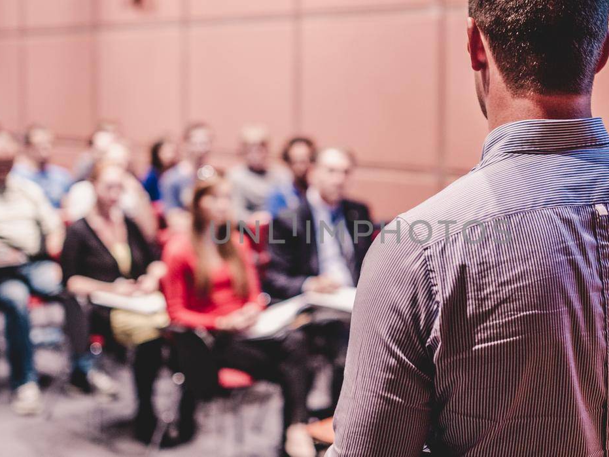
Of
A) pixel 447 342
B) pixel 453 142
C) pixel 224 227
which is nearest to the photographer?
pixel 447 342

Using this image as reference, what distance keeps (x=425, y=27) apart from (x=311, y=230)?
1.61 m

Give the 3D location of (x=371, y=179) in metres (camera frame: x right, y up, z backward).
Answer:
(0.45, 0.33, -5.73)

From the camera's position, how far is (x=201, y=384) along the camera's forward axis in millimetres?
3605

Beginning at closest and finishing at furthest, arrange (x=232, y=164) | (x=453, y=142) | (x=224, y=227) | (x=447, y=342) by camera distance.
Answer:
(x=447, y=342) < (x=224, y=227) < (x=453, y=142) < (x=232, y=164)

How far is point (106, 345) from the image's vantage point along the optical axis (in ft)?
14.4

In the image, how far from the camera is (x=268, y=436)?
13.9 feet

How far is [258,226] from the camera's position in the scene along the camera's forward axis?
5.17 meters

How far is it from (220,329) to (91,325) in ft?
3.00

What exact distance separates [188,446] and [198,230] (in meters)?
1.03

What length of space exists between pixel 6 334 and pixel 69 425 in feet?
2.41

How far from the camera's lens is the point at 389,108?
18.4 ft

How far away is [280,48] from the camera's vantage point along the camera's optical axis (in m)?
6.35

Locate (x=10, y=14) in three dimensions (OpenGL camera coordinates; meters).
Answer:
(-3.12, 2.27, -9.23)

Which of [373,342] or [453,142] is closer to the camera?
[373,342]

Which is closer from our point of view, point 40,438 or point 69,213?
point 40,438

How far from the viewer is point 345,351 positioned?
13.8 feet

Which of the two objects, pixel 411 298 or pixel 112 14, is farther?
pixel 112 14

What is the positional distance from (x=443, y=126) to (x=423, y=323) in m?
4.49

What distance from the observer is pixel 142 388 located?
4.25 meters

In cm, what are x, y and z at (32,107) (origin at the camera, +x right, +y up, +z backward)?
(-285, 127, -911)

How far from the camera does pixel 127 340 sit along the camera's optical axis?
415 cm

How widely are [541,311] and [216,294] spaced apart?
3244 mm
